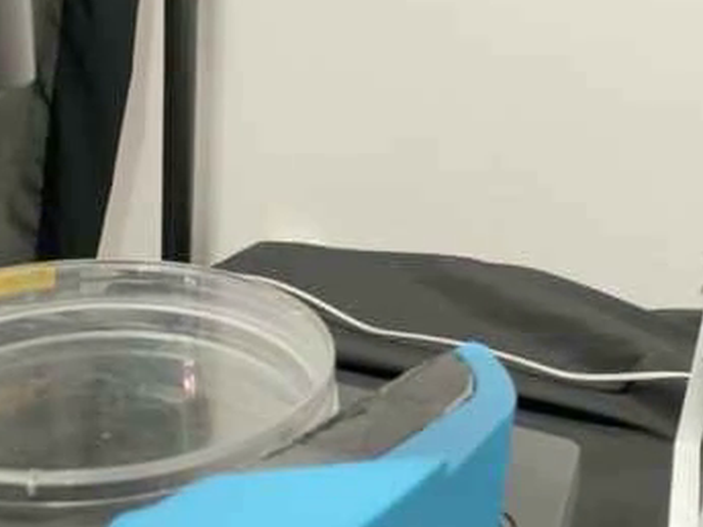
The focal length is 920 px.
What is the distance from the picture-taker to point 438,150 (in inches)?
30.18

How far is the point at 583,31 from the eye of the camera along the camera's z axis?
0.684m

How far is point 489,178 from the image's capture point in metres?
0.759

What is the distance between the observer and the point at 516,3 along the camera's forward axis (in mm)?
696

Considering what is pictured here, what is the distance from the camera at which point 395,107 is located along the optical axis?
766 mm

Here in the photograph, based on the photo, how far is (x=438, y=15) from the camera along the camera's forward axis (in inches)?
28.46

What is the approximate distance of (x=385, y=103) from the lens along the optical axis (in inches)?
30.24

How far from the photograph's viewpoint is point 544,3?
0.687 metres

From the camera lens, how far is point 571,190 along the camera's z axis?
2.417 ft
